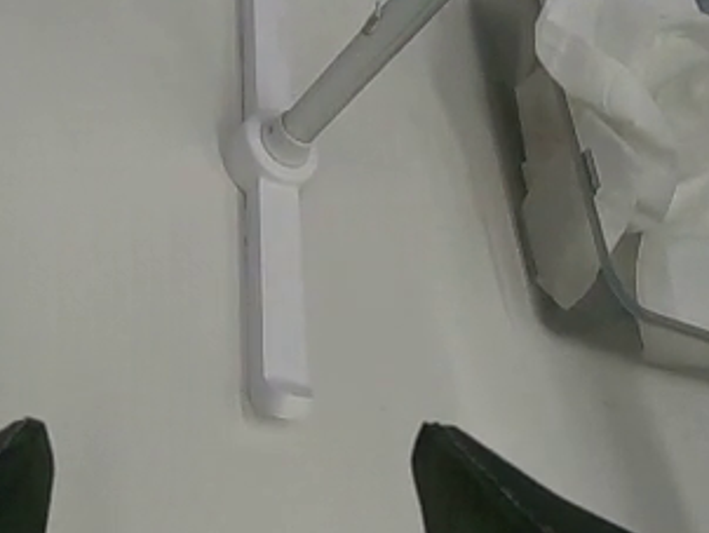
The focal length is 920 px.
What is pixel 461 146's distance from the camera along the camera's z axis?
76.2cm

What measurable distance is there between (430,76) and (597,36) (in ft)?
0.442

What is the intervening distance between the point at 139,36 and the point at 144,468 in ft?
0.960

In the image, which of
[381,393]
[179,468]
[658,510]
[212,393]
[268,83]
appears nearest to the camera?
[179,468]

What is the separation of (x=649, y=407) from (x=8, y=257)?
0.521m

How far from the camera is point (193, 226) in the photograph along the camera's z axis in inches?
21.46

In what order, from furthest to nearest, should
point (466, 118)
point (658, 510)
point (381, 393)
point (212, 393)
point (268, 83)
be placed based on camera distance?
1. point (466, 118)
2. point (658, 510)
3. point (268, 83)
4. point (381, 393)
5. point (212, 393)

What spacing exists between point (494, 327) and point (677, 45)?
0.264 m

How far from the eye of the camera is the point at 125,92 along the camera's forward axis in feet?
1.844

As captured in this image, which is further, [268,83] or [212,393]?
[268,83]

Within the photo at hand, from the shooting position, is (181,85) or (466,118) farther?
(466,118)

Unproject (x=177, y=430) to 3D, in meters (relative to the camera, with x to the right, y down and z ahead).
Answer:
(-0.093, 0.086, 0.470)

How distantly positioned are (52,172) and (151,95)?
102 mm

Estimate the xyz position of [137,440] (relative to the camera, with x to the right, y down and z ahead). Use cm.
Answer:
(-11.0, 8.8, 45.2)

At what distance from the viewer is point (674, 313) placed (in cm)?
73.5

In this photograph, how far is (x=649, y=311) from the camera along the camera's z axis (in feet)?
2.223

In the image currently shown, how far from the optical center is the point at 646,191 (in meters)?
0.683

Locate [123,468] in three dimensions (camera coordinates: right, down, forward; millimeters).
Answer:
(-115, 100, 440)

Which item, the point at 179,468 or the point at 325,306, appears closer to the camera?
the point at 179,468

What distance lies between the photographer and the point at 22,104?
0.507 metres

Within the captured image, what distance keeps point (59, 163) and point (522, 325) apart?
0.364 meters

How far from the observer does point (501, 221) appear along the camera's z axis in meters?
0.748

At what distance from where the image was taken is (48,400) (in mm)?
431
